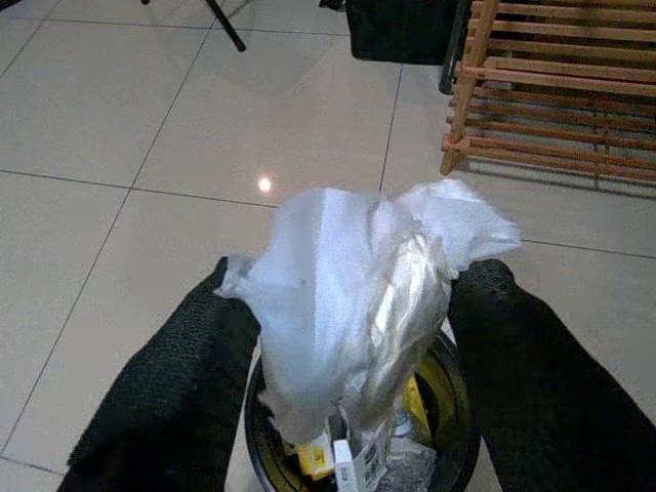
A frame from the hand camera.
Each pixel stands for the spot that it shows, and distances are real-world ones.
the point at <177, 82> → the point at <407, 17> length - 594 mm
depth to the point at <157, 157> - 968 mm
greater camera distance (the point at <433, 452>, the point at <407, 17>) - the point at <407, 17>
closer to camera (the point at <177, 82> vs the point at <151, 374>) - the point at <151, 374>
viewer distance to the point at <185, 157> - 959 mm
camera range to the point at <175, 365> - 64 mm
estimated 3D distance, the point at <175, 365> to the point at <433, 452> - 550 mm
